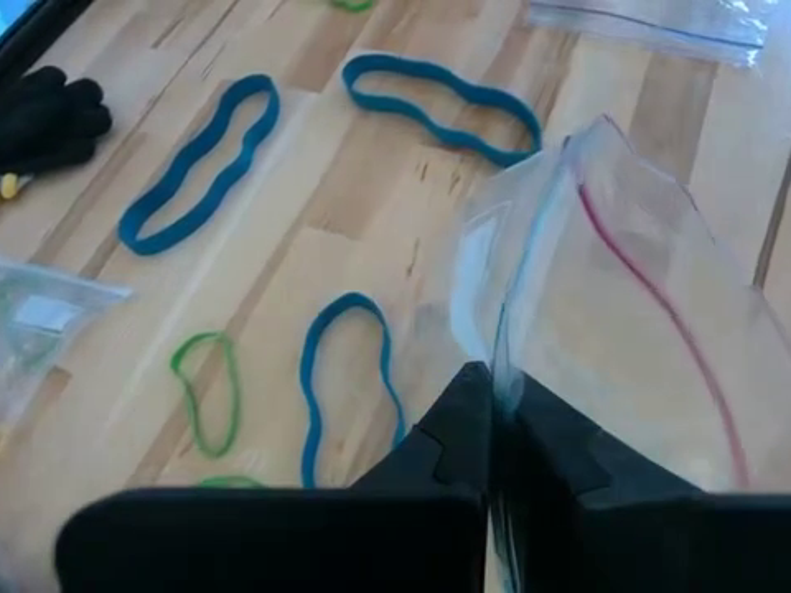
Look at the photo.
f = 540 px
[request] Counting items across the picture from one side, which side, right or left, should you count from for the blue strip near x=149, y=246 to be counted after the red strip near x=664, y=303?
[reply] right
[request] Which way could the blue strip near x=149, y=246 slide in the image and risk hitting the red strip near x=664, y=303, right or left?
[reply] right
